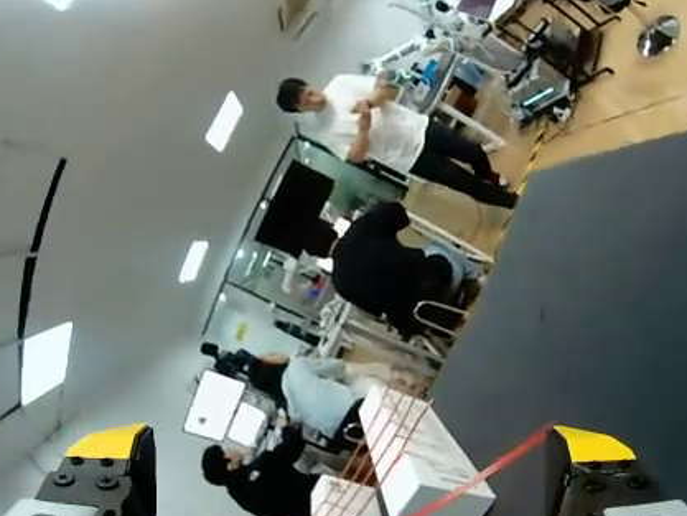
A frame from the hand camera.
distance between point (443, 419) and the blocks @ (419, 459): 17 cm
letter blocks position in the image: not found
